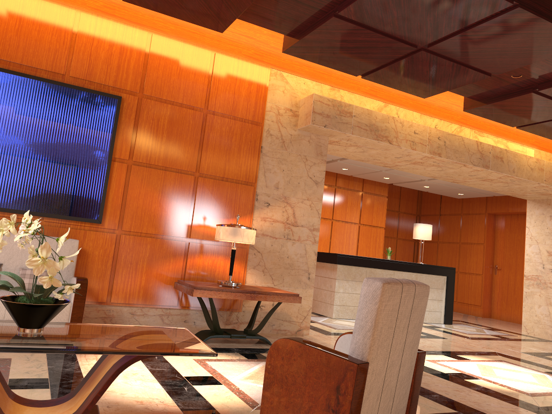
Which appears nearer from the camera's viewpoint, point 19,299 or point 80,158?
point 19,299

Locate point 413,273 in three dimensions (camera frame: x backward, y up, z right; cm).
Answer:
(-934, -168, 268)

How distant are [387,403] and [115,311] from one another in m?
3.72

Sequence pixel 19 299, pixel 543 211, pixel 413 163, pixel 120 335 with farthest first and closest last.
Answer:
pixel 543 211 > pixel 413 163 > pixel 120 335 > pixel 19 299

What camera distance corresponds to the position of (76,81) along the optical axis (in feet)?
17.3

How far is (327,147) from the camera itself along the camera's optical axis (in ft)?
22.2

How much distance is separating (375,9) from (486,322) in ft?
29.8

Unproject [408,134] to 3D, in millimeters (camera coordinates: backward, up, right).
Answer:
(-6988, 781, 1936)

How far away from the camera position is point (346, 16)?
176 inches

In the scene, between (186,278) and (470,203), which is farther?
(470,203)

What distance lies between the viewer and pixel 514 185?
8.74m

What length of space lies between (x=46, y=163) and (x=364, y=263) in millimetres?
5741

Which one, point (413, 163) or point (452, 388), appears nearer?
point (452, 388)

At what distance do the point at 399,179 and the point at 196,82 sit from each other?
6073 millimetres

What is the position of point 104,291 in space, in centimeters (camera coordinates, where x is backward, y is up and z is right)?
(-524, -114, -188)

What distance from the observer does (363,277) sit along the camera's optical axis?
882cm

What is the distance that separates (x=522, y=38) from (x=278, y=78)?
3.02m

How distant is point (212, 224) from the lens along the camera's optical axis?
19.2 feet

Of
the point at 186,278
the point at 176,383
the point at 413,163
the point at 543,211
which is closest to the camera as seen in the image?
the point at 176,383

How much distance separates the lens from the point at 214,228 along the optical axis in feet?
19.2

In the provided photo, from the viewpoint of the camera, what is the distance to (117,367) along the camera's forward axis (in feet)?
7.73

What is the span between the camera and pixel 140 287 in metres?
5.42

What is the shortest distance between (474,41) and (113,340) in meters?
4.18
